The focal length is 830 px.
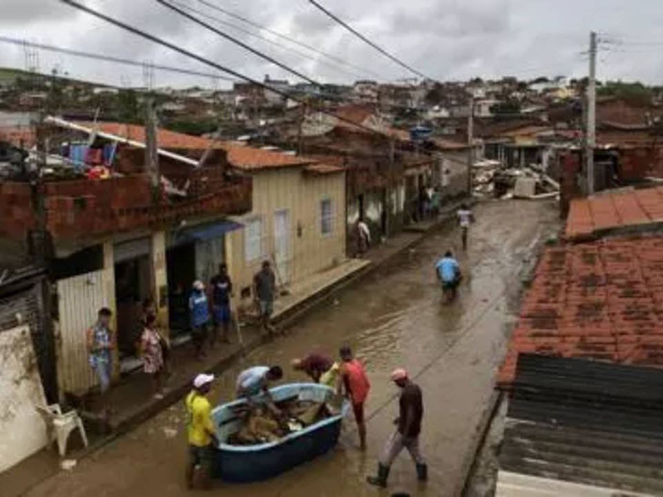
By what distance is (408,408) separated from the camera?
34.4 ft

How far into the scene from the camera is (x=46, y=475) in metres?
11.2

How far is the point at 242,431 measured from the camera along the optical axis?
11.3m

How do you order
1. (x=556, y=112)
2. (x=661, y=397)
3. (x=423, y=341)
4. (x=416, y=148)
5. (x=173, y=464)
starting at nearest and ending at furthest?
1. (x=661, y=397)
2. (x=173, y=464)
3. (x=423, y=341)
4. (x=416, y=148)
5. (x=556, y=112)

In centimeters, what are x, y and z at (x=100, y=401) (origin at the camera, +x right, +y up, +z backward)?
(-368, -244, -1323)

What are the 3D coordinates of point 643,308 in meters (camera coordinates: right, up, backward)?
(3.32, -0.64, -8.76)

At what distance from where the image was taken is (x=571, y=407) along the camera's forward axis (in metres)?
5.91

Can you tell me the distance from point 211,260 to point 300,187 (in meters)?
5.56

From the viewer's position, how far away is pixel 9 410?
37.4 feet

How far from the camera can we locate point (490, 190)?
48854 millimetres

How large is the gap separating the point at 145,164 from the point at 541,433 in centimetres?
1198

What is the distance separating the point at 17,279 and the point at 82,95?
28.6 meters

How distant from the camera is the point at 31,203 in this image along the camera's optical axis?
12260 mm

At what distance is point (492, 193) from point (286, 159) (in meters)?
27.5

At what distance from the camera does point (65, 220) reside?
12457 millimetres

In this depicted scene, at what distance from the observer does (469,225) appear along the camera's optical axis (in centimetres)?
3508

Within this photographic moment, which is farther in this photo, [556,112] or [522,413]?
[556,112]

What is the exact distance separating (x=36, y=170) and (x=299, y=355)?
636 centimetres

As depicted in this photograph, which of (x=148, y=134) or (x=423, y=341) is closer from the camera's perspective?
(x=148, y=134)

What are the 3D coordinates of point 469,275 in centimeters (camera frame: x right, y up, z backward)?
(427, -84, -2554)

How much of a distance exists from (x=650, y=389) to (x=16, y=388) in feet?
28.7

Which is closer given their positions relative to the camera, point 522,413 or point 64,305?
point 522,413

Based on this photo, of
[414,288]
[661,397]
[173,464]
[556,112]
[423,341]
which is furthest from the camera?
[556,112]
